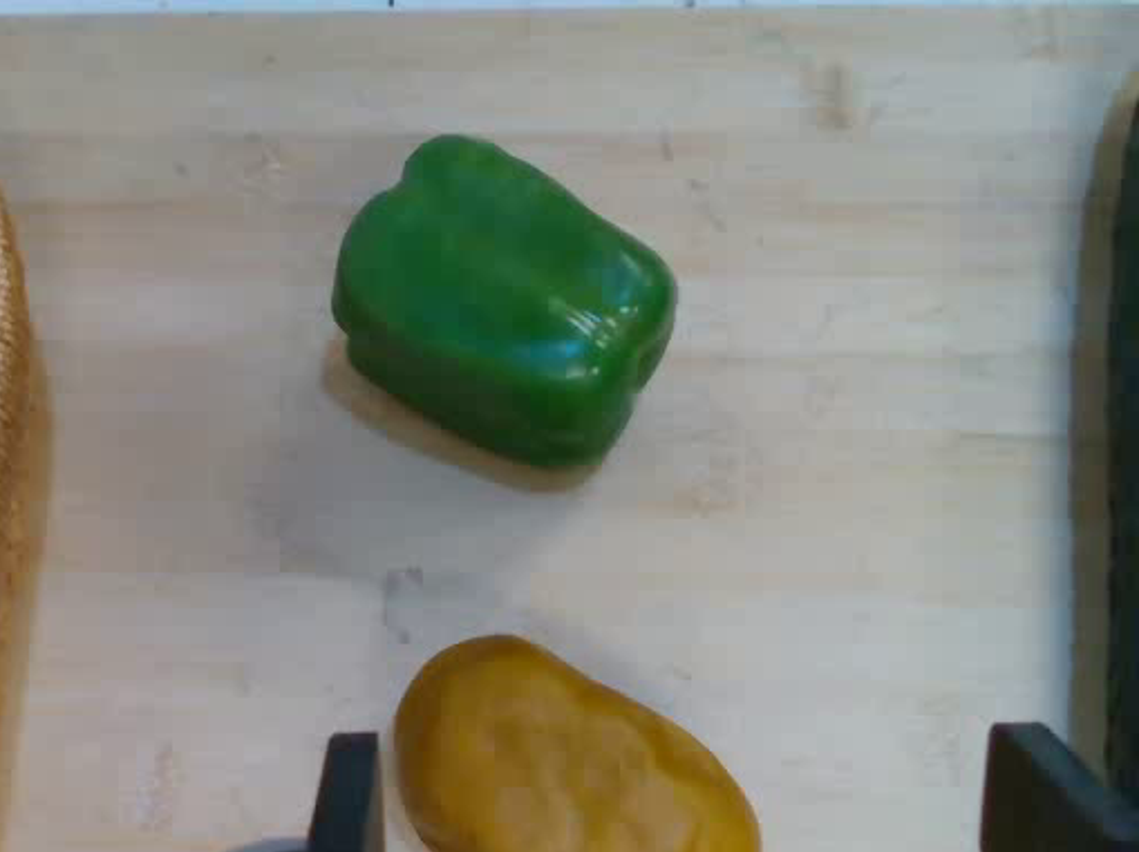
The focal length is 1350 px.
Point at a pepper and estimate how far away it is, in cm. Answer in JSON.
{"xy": [502, 303], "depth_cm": 34.0}
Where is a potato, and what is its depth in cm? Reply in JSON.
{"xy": [578, 803], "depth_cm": 30.8}
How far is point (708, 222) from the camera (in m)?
0.409
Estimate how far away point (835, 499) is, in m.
0.378
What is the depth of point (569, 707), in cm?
31.7
